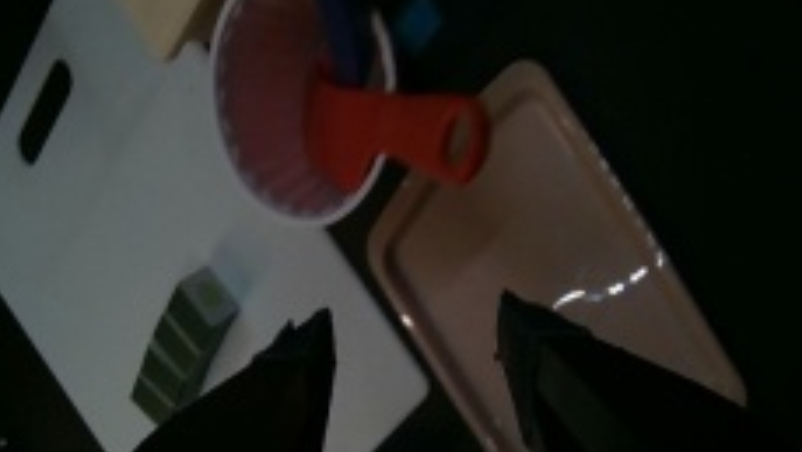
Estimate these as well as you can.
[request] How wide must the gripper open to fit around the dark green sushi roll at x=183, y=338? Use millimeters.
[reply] Close to 42 mm.
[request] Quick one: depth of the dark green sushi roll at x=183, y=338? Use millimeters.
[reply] The dark green sushi roll at x=183, y=338 sits about 410 mm away.
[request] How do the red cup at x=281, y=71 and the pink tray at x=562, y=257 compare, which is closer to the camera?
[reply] The red cup is closer to the camera.
